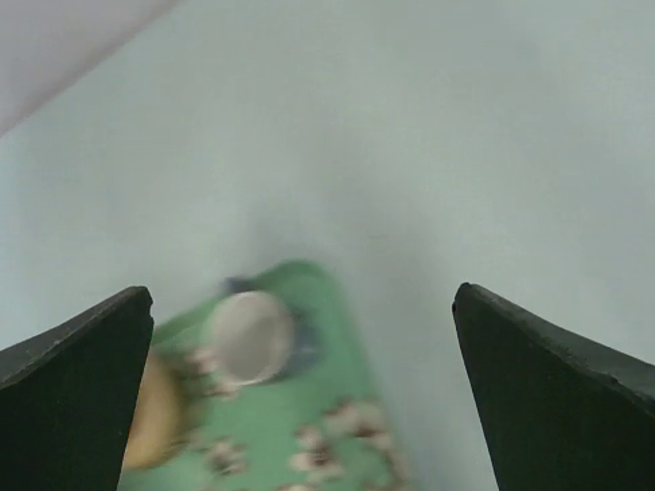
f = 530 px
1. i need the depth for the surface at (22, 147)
70 cm.
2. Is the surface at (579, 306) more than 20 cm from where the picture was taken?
Yes.
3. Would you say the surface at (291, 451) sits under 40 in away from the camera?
Yes.
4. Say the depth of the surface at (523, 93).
44 cm.
